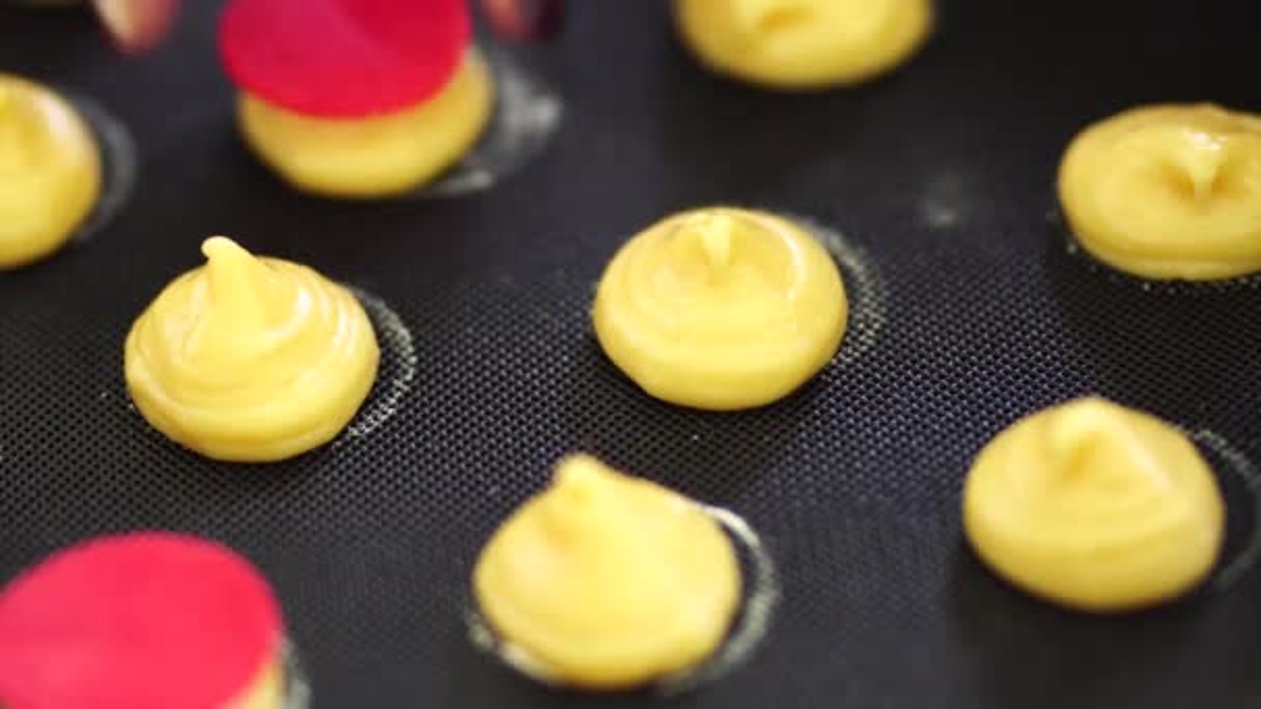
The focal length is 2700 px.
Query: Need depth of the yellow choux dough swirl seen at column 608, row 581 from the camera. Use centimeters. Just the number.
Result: 40.5
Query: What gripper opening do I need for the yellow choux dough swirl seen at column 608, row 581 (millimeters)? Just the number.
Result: 40
